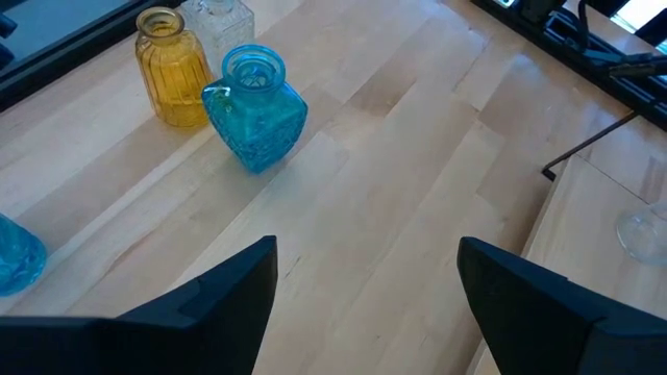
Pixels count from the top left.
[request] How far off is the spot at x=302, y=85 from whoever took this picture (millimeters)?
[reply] about 411 mm
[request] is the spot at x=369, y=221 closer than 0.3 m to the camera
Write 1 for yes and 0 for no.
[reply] 0
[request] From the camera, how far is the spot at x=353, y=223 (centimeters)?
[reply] about 35.5 cm
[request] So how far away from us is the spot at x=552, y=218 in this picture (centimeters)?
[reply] about 35.2 cm
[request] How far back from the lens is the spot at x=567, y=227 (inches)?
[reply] about 13.8 in
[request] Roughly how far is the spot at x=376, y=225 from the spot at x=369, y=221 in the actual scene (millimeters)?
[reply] about 9 mm
